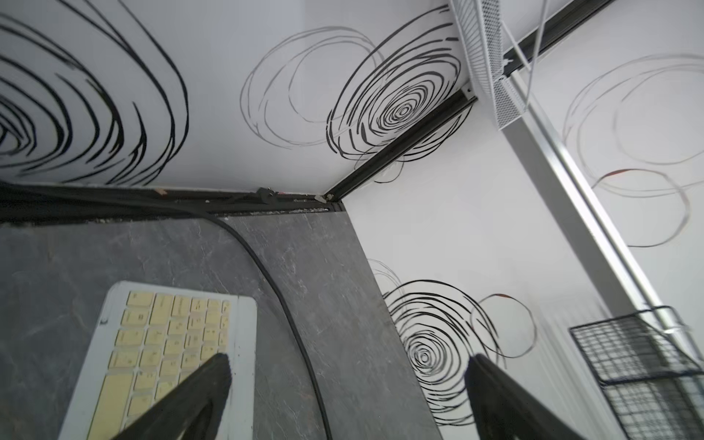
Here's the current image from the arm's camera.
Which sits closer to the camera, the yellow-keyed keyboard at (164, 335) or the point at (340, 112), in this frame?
the yellow-keyed keyboard at (164, 335)
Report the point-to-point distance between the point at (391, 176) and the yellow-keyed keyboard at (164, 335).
about 20.3 inches
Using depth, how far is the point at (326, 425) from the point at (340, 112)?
about 16.6 inches
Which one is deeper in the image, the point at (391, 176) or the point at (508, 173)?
the point at (391, 176)
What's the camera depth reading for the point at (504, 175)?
about 19.4 inches
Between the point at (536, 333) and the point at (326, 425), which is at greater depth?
the point at (536, 333)
